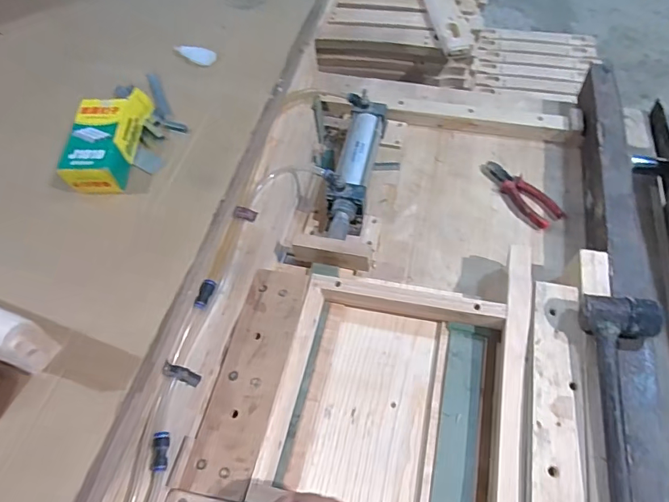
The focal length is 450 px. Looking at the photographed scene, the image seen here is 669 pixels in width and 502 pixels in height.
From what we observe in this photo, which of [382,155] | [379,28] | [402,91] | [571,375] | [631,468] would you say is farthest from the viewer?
[379,28]

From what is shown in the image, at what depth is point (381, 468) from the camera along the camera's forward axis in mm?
553

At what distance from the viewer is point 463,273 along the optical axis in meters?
0.692

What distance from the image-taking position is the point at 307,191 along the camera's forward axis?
797 mm

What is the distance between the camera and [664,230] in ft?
2.287

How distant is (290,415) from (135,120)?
451 millimetres

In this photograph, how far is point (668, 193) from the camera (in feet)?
2.399

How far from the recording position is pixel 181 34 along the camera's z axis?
0.773 m

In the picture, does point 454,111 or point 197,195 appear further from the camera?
point 454,111

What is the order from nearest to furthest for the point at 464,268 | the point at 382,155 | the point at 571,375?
the point at 571,375 → the point at 464,268 → the point at 382,155

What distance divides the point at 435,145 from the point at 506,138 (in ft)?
0.454

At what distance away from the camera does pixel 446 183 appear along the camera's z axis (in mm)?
788

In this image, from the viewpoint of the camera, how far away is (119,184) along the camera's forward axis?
2.007ft

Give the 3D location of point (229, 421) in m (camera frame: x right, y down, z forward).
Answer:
(-0.125, 0.204, 0.544)

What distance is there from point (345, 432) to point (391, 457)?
65mm

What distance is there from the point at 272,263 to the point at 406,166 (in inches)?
12.04

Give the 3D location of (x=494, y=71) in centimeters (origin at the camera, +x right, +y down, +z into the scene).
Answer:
(61.1, -68.3, 167.3)

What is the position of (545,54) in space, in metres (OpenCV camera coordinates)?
(0.827, -0.767, 1.704)

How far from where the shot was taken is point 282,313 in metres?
0.613

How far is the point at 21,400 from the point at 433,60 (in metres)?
1.026

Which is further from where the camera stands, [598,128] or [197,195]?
[598,128]

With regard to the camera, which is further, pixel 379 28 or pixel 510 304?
pixel 379 28

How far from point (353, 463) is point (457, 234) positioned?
380 millimetres
